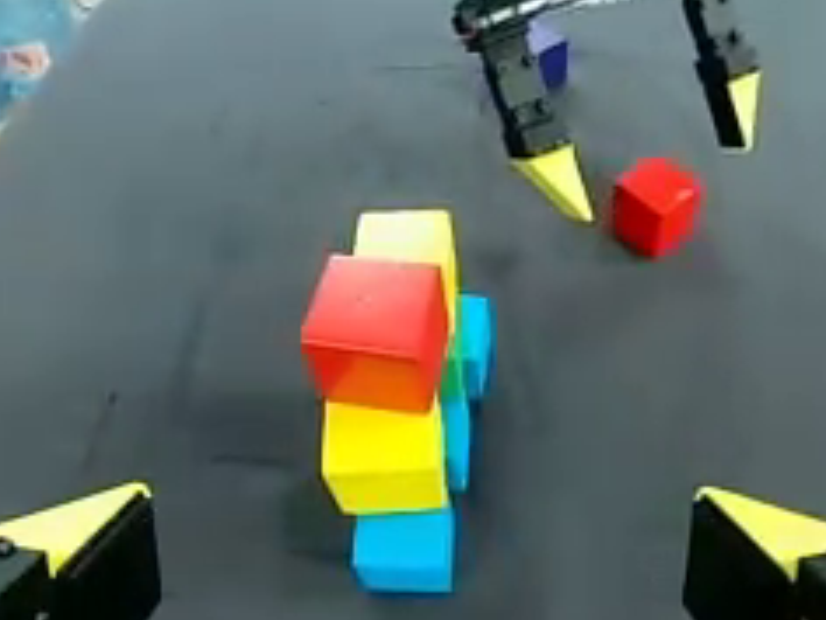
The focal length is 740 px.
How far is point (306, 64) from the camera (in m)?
0.478
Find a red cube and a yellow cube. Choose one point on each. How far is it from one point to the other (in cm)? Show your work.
Red cube: at (372, 338), depth: about 17.9 cm
Yellow cube: at (379, 457), depth: about 18.6 cm
Offset across the image: about 3.3 cm
Depth offset = 18.6 - 17.9 = 0.7 cm
Distance = sqrt(offset across the image^2 + depth offset^2) = sqrt(3.3^2 + 0.7^2) = 3.4 cm
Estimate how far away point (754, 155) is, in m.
0.376
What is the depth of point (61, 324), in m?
0.346
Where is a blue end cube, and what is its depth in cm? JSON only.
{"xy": [404, 555], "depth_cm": 22.3}
